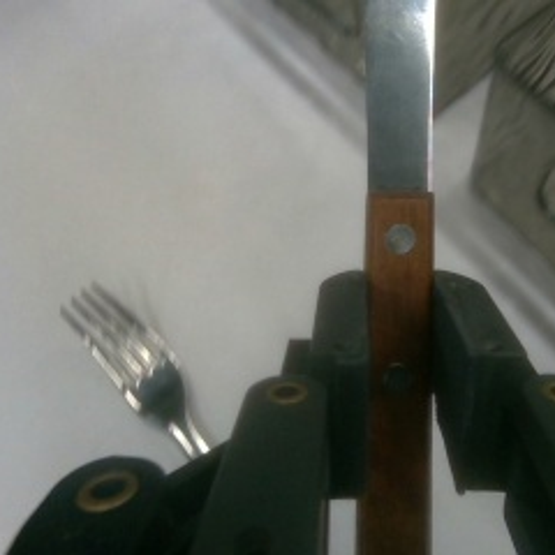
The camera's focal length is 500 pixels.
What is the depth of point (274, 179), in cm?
23.0
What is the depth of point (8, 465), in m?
0.20
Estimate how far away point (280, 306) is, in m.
0.21
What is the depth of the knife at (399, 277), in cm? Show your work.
True size ≈ 1.1 cm
Edge pixels: (368, 277), (431, 278)
Size in the image = √((431 − 368)² + (278 − 277)²) = 63 px
Distance = focal length × true size / size in the image = 500 × 1.1 / 63 = 8.7 cm
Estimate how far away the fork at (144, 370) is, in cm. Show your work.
True size ≈ 2.5 cm
Edge pixels: (120, 389), (170, 351)
Size in the image = √((170 − 120)² + (389 − 351)²) = 63 px
Distance = focal length × true size / size in the image = 500 × 2.5 / 63 = 19.8 cm
